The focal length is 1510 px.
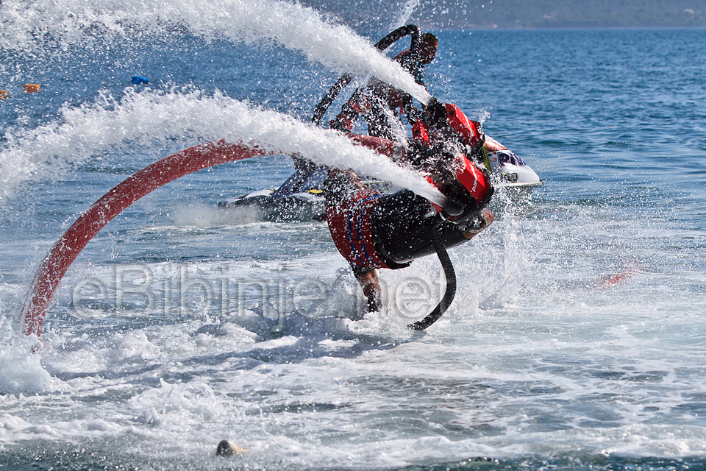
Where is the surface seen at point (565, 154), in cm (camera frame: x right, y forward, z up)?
(466, 3309, 178)

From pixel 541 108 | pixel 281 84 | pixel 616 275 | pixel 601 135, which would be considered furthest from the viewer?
pixel 281 84

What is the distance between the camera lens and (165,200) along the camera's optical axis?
22797 millimetres

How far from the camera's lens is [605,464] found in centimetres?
707

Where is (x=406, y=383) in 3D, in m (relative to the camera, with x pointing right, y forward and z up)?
(0.33, 9.40, -0.92)

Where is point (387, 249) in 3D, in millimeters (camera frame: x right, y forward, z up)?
(258, 11367, -108)

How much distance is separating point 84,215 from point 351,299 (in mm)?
2658

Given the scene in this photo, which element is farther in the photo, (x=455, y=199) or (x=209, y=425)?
(x=455, y=199)

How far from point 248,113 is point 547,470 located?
4.30m

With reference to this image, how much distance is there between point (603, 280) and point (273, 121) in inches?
195

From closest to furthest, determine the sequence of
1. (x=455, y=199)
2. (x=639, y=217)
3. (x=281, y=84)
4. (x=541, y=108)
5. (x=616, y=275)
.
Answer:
(x=455, y=199)
(x=616, y=275)
(x=639, y=217)
(x=541, y=108)
(x=281, y=84)

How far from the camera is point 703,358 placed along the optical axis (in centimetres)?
976

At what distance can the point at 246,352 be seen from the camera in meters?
10.8

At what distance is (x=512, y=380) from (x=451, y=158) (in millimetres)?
1944

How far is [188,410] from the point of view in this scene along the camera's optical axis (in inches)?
337

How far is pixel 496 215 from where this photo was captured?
2144 cm

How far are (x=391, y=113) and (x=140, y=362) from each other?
3.30 metres

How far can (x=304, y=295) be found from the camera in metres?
13.7

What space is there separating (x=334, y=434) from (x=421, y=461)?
77 centimetres

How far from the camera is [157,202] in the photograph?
880 inches

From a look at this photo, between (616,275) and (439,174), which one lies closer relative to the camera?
(439,174)

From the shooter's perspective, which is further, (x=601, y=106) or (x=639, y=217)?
(x=601, y=106)

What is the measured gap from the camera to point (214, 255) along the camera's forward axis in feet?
56.0
